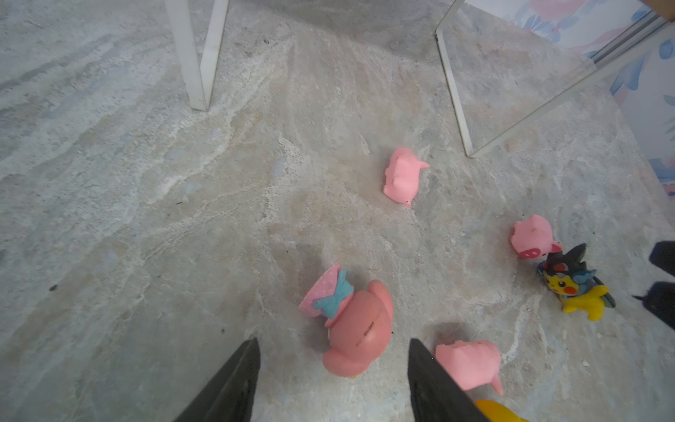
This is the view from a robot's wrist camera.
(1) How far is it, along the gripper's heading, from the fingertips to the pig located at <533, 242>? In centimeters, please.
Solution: About 12.8 centimeters.
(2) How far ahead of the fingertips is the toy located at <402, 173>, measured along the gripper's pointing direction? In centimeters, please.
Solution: Something like 13.1 centimeters.
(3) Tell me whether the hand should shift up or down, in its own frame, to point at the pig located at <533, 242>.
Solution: You'd move down.
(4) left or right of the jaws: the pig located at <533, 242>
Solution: Easy: right.
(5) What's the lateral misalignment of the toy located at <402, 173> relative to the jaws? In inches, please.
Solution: My estimate is 2.3 inches right.
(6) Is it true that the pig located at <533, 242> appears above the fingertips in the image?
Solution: Yes.
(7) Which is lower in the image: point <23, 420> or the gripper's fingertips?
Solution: In the image, point <23, 420> appears lower than the gripper's fingertips.
